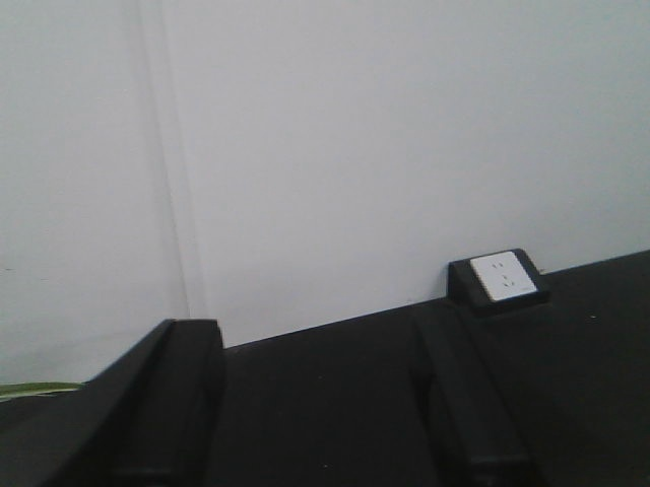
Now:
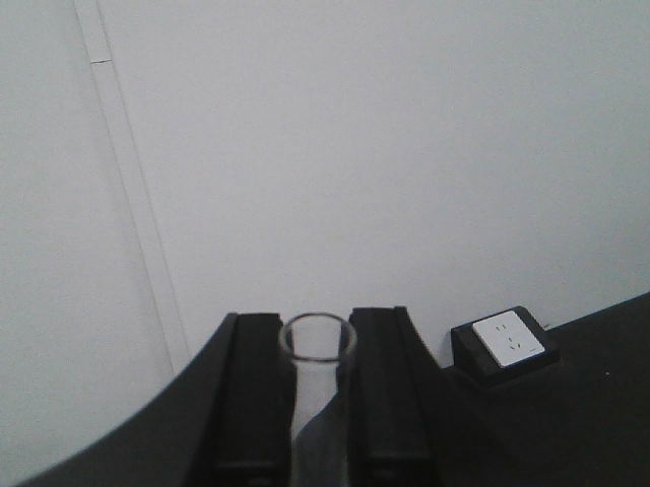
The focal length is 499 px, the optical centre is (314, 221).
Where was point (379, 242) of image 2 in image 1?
[390, 170]
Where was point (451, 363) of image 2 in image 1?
[444, 294]
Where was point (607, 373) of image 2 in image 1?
[594, 317]
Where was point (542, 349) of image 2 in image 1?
[535, 289]
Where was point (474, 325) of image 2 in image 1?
[472, 261]
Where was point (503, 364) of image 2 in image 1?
[494, 299]
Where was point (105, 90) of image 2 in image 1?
out of view
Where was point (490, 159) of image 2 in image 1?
[511, 98]
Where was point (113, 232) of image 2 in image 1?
[131, 128]
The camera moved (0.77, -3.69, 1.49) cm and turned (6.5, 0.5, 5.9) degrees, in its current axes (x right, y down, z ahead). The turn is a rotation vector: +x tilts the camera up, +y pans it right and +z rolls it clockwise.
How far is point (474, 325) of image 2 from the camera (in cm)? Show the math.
Same point in image 1: (472, 261)
Lens distortion: small
With the camera's turn undone = (472, 261) rotated by (-6.5, -0.5, -5.9) degrees = (476, 302)
Shift in y = 302 - 325 = -23 px
Pixels from centre = 302 - 221 = 81 px
Depth = (focal length · move down - pixels from centre · move ahead) / shift = (499 · (-3.69) - 81 · 1.49) / (-23) = (-1841.31 - 120.69) / (-23) = -1962 / (-23) = 85.3 cm
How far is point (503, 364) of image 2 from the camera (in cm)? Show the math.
Same point in image 1: (494, 299)
Lens distortion: small
With the camera's turn undone = (494, 299) rotated by (-6.5, -0.5, -5.9) degrees = (503, 339)
Shift in y = 339 - 364 = -25 px
Pixels from centre = 339 - 221 = 118 px
Depth = (focal length · move down - pixels from centre · move ahead) / shift = (499 · (-3.69) - 118 · 1.49) / (-25) = (-1841.31 - 175.82) / (-25) = -2017.13 / (-25) = 80.7 cm
